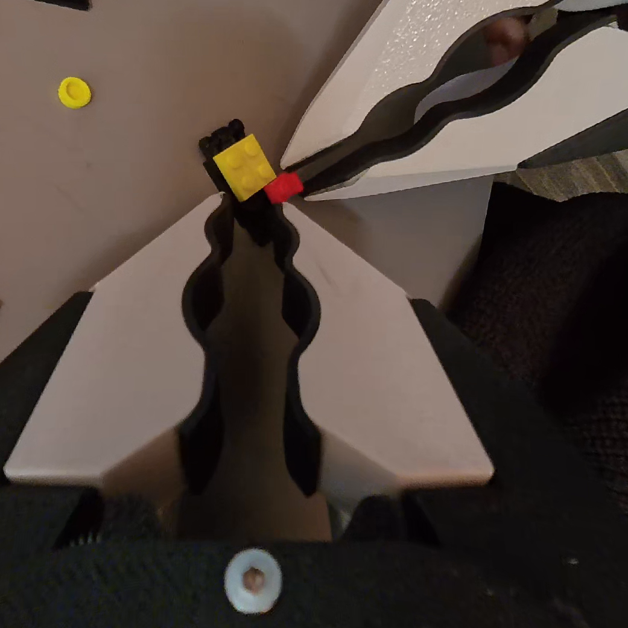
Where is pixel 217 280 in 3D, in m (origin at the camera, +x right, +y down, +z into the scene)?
(-0.022, -0.008, 0.103)

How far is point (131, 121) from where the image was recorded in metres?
0.128

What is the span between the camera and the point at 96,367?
0.254 ft

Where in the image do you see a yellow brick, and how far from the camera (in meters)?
[244,166], 0.144 meters

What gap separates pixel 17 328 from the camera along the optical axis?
0.110m

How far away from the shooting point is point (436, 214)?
8.97 inches

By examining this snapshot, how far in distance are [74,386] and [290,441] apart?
37mm

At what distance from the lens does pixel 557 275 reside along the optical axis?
0.238m

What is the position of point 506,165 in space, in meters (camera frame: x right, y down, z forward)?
(0.055, -0.045, 0.144)

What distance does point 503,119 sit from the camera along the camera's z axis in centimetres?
13.5

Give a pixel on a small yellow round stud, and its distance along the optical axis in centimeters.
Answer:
(74, 91), 11.6 centimeters

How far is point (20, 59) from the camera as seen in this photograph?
10.8 cm

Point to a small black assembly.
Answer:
(262,225)

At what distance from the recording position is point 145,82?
0.131 metres
